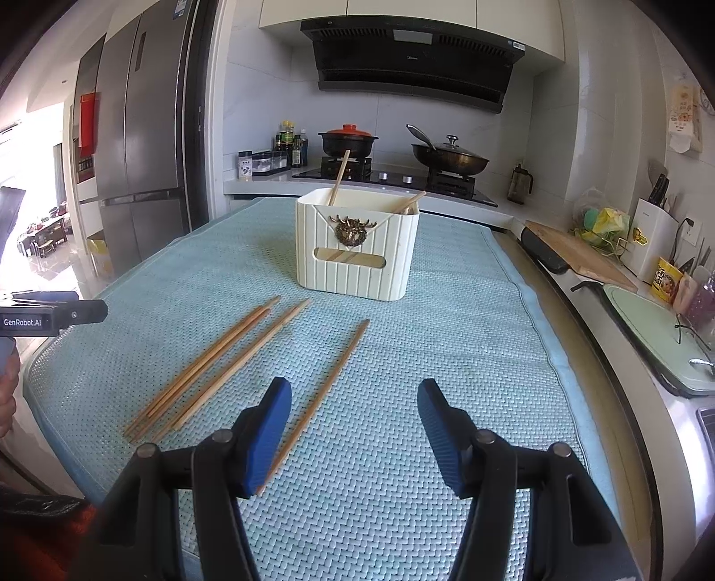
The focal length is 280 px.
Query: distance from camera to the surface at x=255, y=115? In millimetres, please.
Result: 920
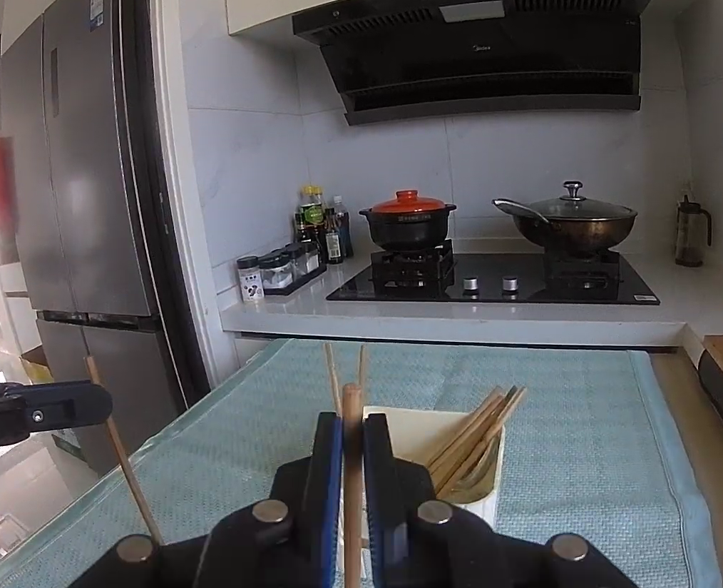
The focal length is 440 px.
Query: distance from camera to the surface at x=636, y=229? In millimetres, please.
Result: 1137
